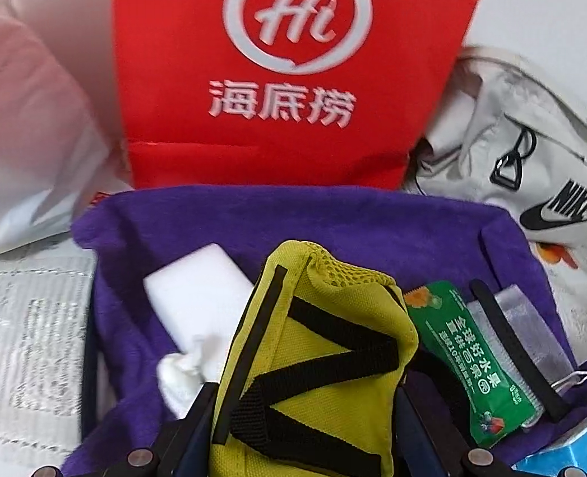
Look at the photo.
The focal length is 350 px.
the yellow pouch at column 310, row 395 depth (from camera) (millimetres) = 94
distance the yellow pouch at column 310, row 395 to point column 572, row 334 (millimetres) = 328
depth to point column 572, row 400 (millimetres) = 175
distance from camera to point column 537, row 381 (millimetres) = 196
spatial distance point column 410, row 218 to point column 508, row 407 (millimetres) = 166
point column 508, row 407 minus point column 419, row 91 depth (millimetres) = -41
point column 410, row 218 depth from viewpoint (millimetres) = 274
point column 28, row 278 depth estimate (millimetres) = 196
